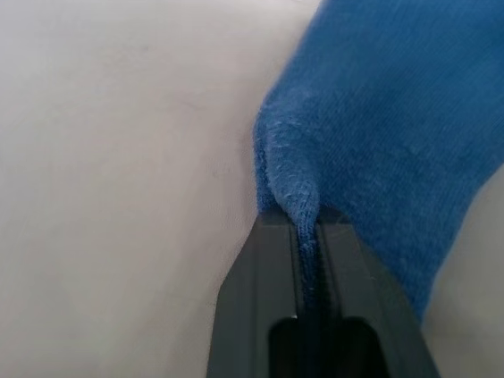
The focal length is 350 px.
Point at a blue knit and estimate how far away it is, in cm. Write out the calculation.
Location: (412, 86)
Edges: (293, 57), (489, 175)
Size in the image = √((489 − 293)² + (175 − 57)²) = 229 px
True size ≈ 7.5 cm
Depth = focal length × true size ÷ size in the image = 350 × 7.5 ÷ 229 = 11.5 cm
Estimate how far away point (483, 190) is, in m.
0.10
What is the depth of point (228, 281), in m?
0.07
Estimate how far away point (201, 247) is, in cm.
9.4
